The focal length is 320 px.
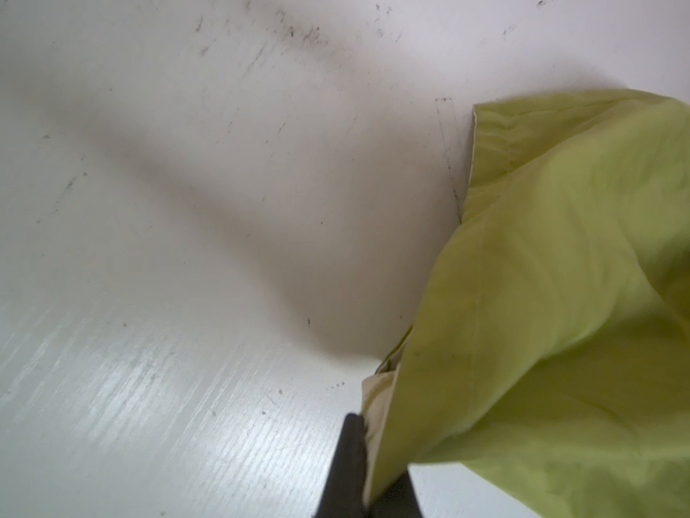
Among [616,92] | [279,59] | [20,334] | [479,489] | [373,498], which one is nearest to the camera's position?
[373,498]

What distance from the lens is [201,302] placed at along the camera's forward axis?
0.499 feet

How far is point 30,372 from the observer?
0.137m

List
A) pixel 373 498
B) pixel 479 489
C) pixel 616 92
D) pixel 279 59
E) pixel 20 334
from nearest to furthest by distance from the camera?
pixel 373 498 → pixel 20 334 → pixel 279 59 → pixel 479 489 → pixel 616 92

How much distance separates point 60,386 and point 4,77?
11.9 cm

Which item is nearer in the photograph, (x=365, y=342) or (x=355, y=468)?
(x=355, y=468)

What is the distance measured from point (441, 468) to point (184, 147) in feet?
0.697

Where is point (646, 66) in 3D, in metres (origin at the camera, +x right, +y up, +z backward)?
(0.254, 0.151, -0.243)

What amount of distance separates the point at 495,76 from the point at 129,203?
21.8 centimetres

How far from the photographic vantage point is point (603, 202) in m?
0.200

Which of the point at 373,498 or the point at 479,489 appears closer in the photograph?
the point at 373,498

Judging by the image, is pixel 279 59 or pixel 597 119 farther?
pixel 597 119

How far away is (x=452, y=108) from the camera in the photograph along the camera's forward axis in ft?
0.618

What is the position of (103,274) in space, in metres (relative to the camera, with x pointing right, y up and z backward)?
(-0.102, -0.006, -0.143)

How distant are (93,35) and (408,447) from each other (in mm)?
194

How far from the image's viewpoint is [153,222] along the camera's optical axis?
0.148m

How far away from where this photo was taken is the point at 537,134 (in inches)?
7.83

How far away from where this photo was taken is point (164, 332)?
0.487 ft

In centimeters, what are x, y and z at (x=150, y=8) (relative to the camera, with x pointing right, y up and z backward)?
(-8.8, 10.7, -15.0)

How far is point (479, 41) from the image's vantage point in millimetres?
195

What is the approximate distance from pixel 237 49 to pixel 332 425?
0.601ft

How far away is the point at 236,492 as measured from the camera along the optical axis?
0.510 ft

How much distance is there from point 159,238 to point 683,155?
0.332 m
